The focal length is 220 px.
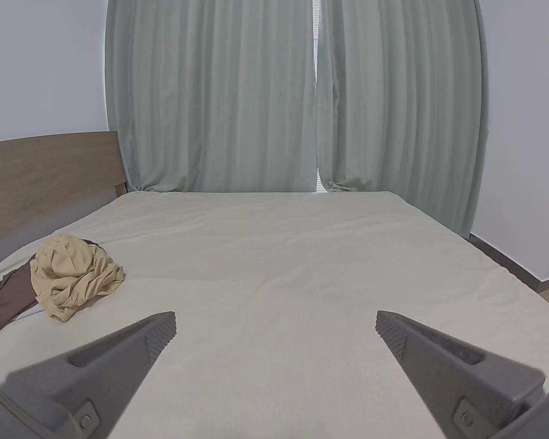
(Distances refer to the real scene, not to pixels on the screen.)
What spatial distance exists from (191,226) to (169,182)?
2.458ft

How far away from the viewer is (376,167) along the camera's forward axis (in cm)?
137.1

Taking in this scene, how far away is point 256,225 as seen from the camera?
36.52 inches

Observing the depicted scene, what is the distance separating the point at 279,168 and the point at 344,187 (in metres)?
0.47

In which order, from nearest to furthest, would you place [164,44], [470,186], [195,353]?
[195,353]
[164,44]
[470,186]

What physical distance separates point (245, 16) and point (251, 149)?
0.88 meters

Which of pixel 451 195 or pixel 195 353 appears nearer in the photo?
pixel 195 353

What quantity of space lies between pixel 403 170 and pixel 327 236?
997mm

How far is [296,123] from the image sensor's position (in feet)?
4.27

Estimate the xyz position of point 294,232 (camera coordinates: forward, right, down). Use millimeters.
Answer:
(854, 81, 52)

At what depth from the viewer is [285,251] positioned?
28.03 inches

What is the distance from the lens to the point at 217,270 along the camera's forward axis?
0.62 metres

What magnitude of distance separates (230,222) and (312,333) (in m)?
0.65

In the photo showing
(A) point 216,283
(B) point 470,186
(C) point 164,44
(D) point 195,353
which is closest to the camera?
(D) point 195,353

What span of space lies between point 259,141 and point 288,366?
51.02 inches

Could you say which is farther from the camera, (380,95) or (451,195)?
(451,195)

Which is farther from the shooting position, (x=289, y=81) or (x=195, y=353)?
(x=289, y=81)

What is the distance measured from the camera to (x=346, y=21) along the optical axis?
985 mm

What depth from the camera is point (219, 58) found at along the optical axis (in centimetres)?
114.2

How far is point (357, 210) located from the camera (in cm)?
108.9

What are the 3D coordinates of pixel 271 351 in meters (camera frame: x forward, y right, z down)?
(0.367, -0.006, 0.244)

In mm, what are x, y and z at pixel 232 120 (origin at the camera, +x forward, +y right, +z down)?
(1311, -274, -642)

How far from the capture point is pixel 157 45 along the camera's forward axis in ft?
3.60
